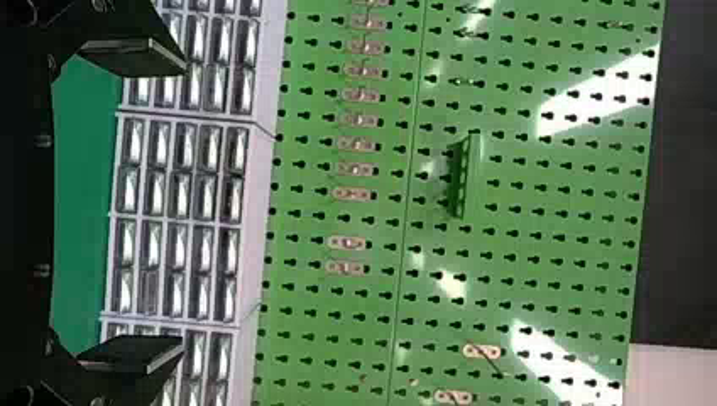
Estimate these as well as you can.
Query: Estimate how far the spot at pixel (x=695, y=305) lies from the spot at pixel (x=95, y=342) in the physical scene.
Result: 122.4 cm or so.
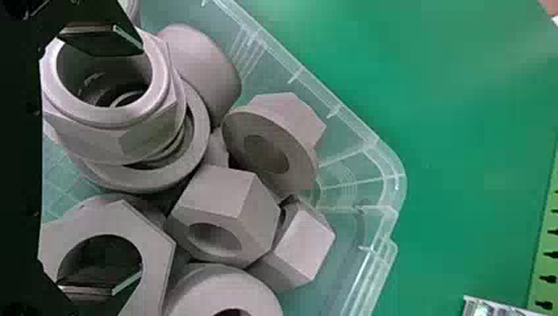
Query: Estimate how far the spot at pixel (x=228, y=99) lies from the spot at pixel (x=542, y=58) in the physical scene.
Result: 88.3 cm or so.
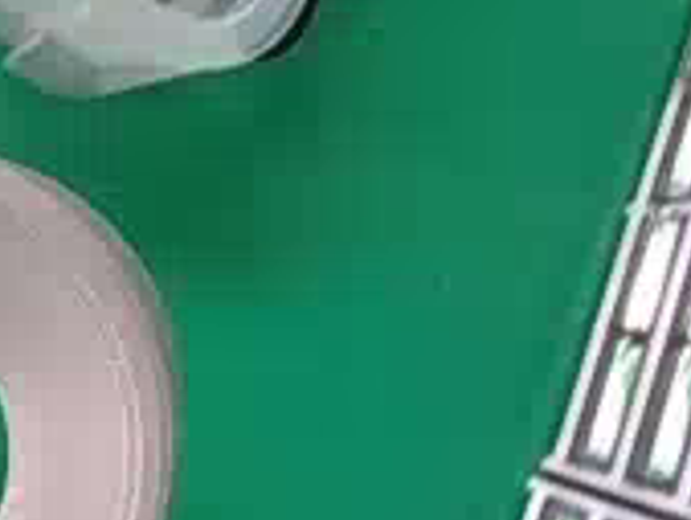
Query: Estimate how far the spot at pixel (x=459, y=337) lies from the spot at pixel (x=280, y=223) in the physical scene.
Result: 12.5 cm or so.
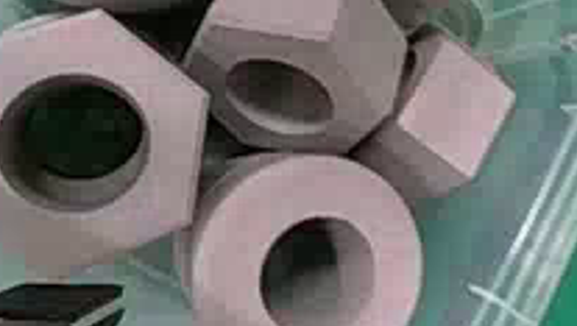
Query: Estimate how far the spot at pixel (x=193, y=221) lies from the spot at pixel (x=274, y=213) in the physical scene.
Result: 3.7 cm or so.
